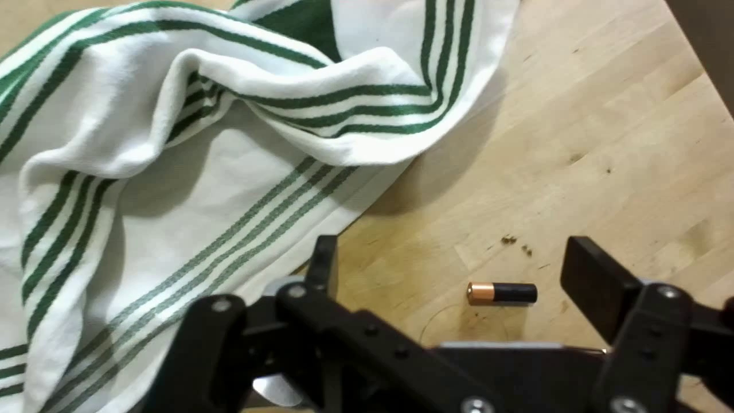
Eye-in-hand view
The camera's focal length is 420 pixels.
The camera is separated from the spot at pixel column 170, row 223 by 0.29 m.
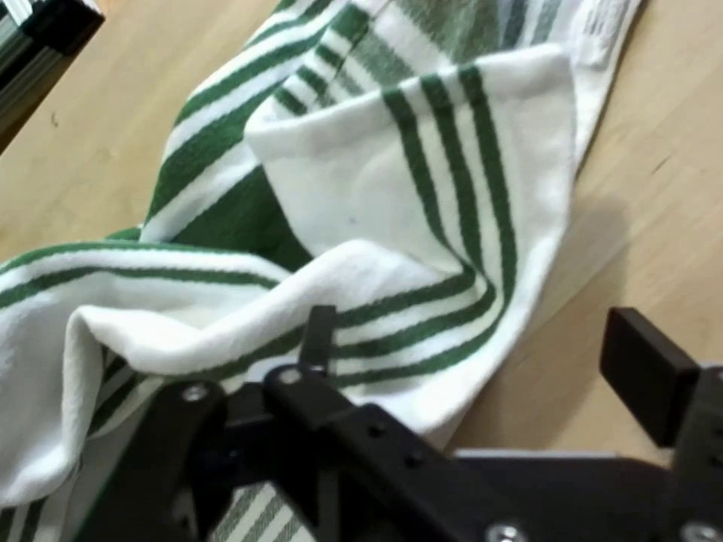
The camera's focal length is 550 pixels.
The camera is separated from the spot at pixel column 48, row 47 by 0.34 m.
